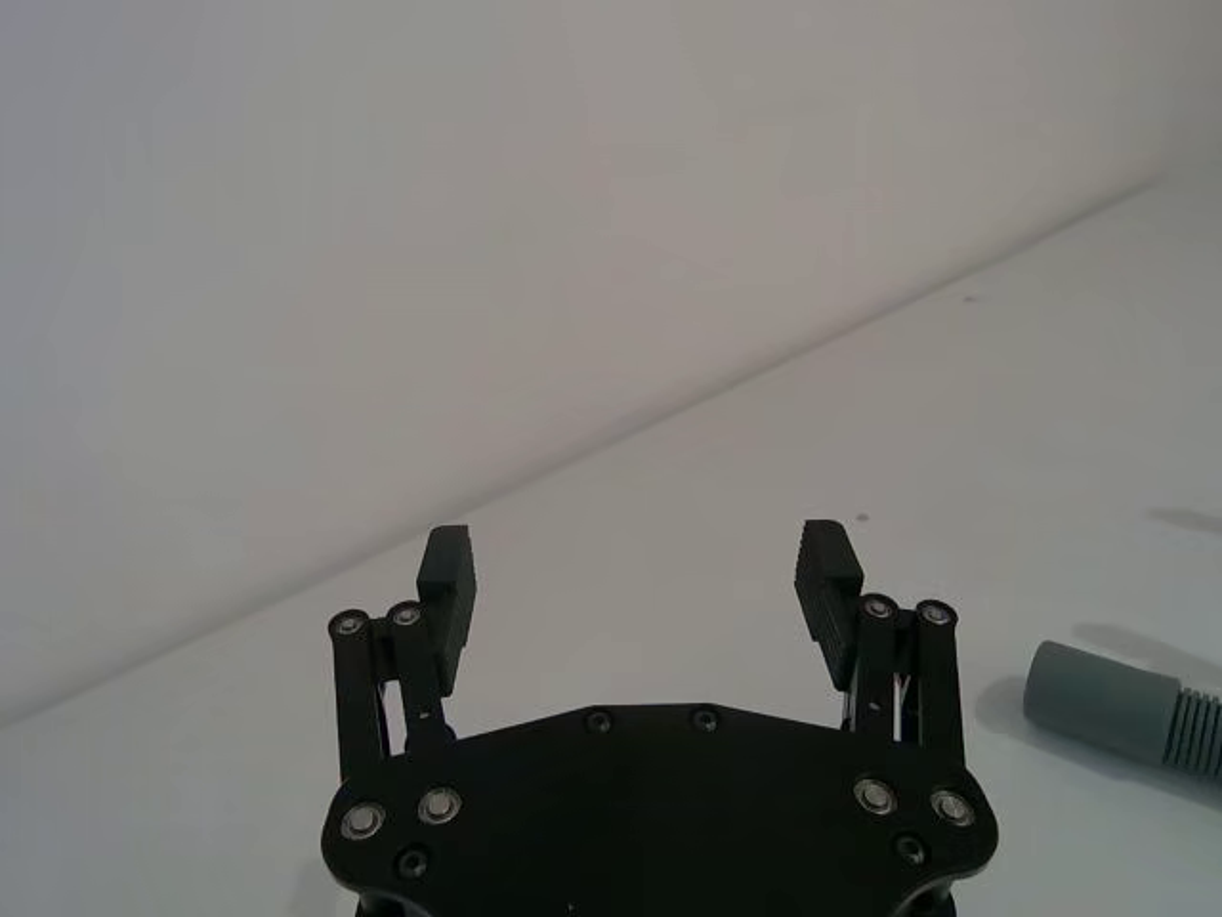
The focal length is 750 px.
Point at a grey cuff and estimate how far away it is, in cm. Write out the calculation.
Pixel: (1117, 702)
Opposite edges: (1088, 742), (1112, 662)
Size in the image = sqrt((1112 - 1088)^2 + (742 - 662)^2) = 84 px
Actual size: about 2.5 cm
Depth = focal length * actual size / size in the image = 750 * 2.5 / 84 = 22.3 cm
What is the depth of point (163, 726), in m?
0.32
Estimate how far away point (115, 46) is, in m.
0.27
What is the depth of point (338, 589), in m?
0.38
